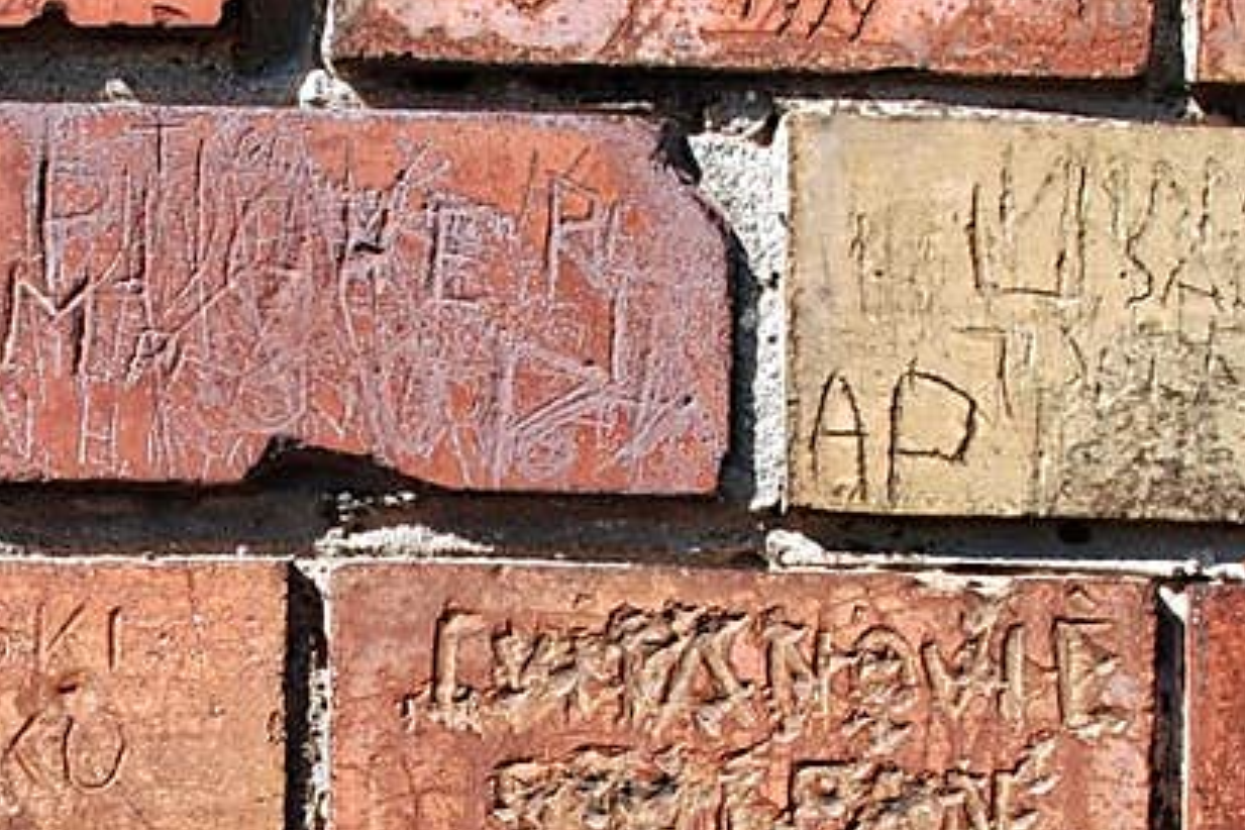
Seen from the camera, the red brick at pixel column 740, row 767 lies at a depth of sixty-two centimetres.
